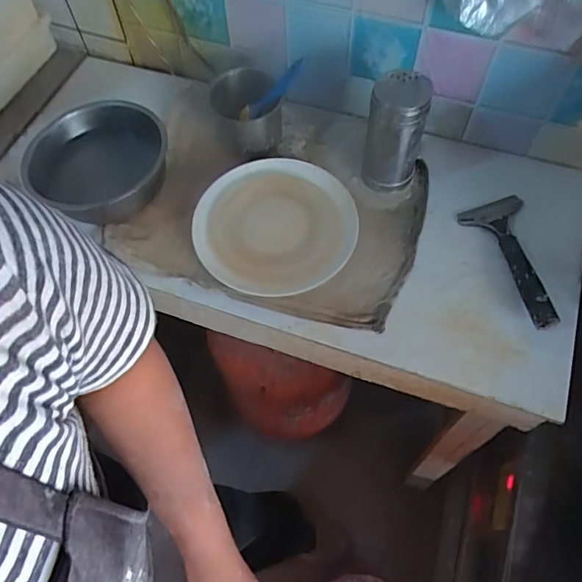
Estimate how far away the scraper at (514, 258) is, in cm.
67.2
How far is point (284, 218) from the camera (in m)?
0.673
